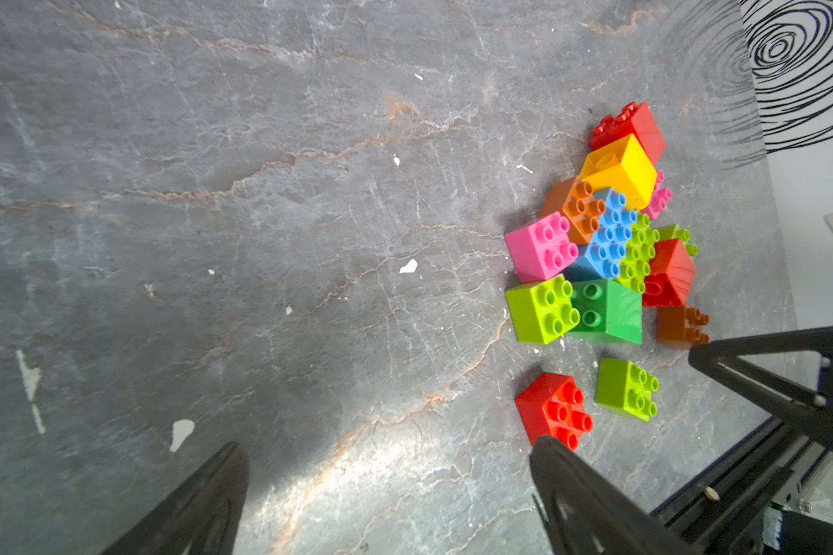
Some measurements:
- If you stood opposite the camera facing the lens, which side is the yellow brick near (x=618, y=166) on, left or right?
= left
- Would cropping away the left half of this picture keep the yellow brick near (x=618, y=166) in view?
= yes
